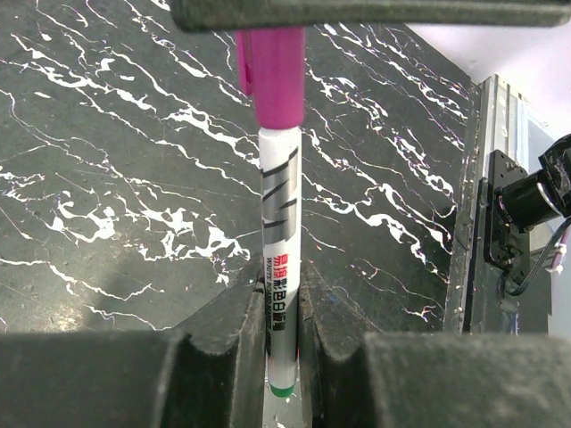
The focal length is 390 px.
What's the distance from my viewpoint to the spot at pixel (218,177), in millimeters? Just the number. 336
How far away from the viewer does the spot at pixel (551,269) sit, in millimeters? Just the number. 508
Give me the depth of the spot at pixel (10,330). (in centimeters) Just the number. 22.7
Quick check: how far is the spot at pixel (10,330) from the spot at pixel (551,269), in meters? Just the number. 0.591
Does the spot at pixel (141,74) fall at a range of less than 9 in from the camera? No
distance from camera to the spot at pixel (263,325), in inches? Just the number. 4.3
